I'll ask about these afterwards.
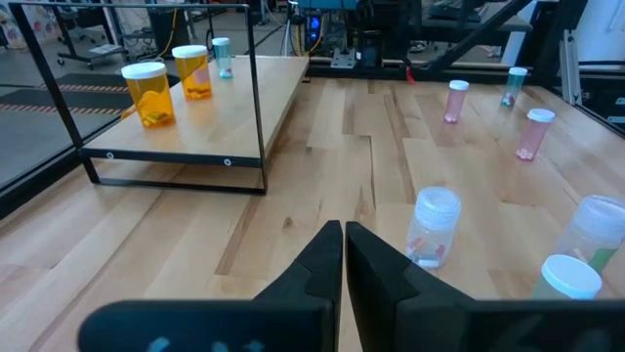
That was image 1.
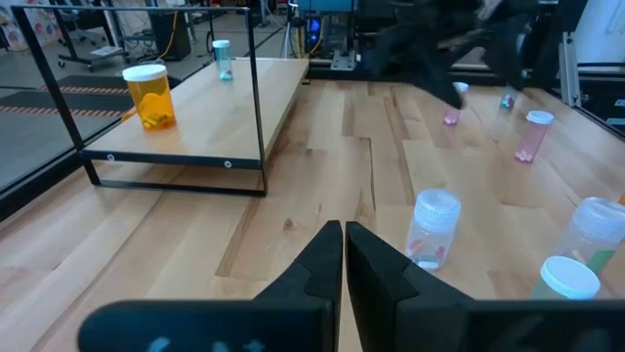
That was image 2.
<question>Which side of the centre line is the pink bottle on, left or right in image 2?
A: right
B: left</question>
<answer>A</answer>
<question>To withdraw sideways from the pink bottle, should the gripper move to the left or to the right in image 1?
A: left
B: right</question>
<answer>A</answer>
